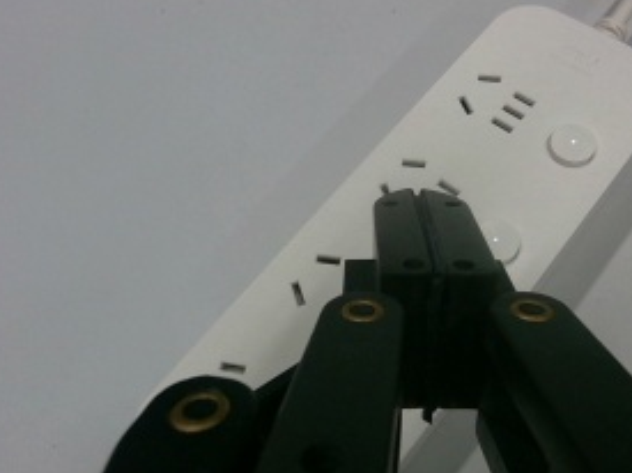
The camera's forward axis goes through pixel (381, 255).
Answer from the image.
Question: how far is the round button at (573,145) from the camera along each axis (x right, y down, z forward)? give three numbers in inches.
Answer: (2.4, -1.4, 6.3)

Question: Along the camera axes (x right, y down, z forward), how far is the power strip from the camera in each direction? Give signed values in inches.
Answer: (1.8, -1.5, 6.4)

